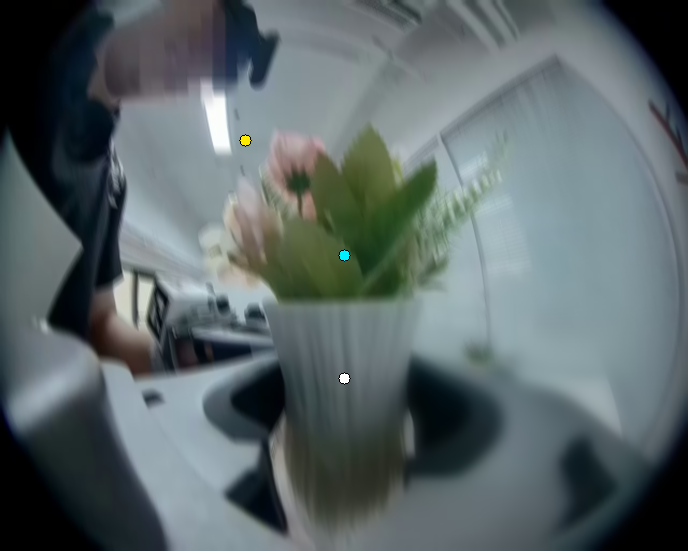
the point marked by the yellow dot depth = 170.3 centimetres
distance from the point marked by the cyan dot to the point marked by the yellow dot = 287.7 centimetres
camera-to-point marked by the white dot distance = 5.6 centimetres
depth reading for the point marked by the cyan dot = 6.0 centimetres
